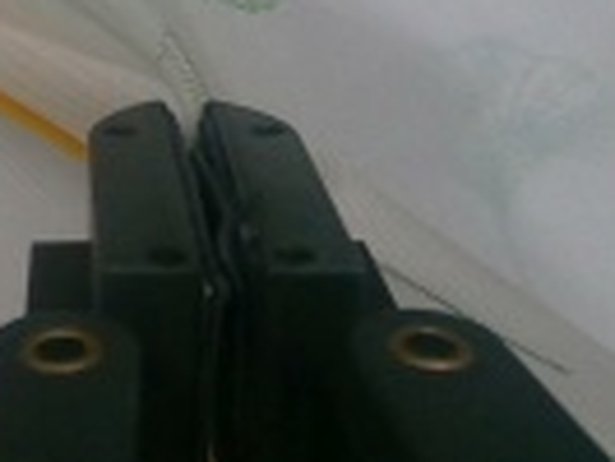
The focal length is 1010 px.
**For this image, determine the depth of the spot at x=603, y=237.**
17.9 centimetres

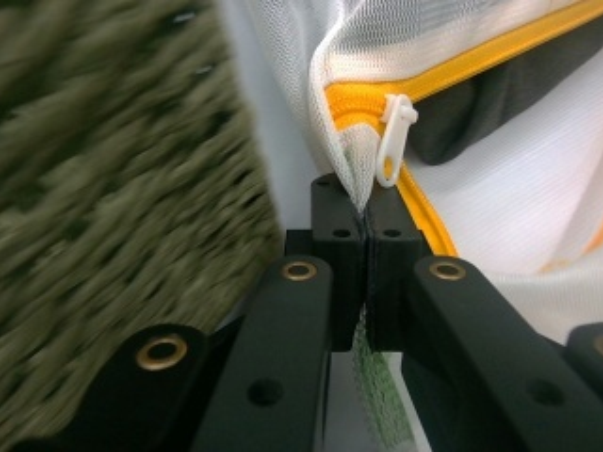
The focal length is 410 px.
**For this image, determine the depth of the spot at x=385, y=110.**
10.3 centimetres

